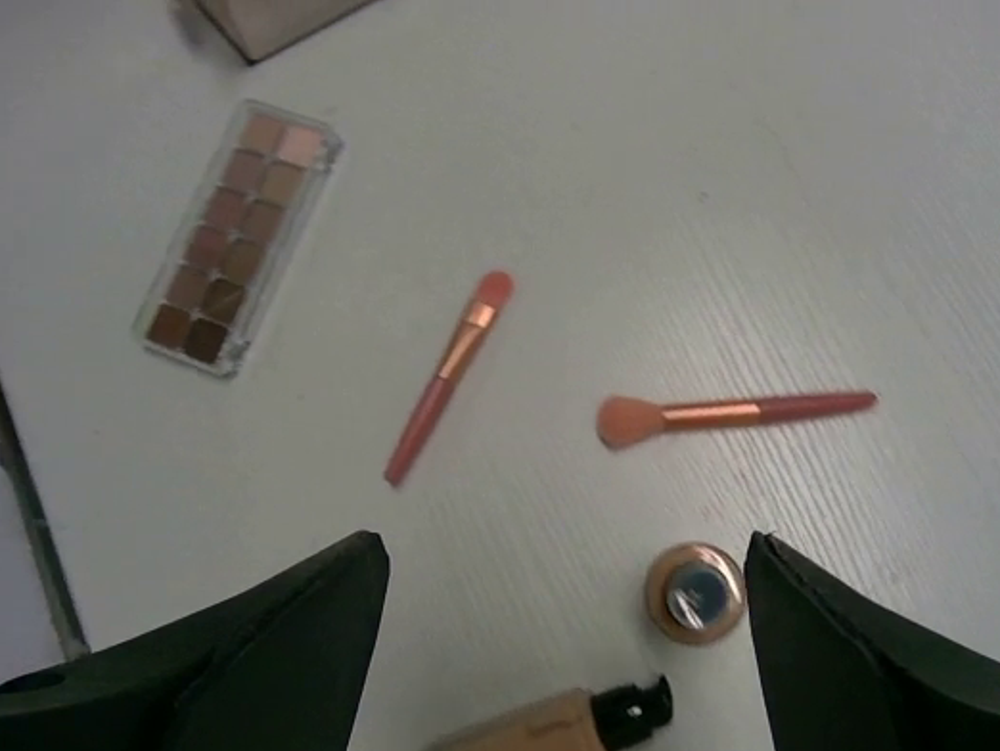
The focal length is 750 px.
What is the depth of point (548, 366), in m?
0.34
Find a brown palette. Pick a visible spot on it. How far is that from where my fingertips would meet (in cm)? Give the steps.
Where the fingertips would meet: at (564, 552), depth ≈ 14.9 cm
Brown palette: at (238, 238), depth ≈ 35.8 cm
Forward = object depth - fingertip depth = 35.8 - 14.9 = 20.9 cm
Right of the fingertips ≈ -16.6 cm
Down from the fingertips ≈ -12.8 cm
Straight-line distance = √(forward² + right² + down²) = √(20.9² + (-16.6)² + (-12.8)²) = 29.6 cm
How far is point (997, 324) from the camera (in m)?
0.32
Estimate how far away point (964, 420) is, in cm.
31.6
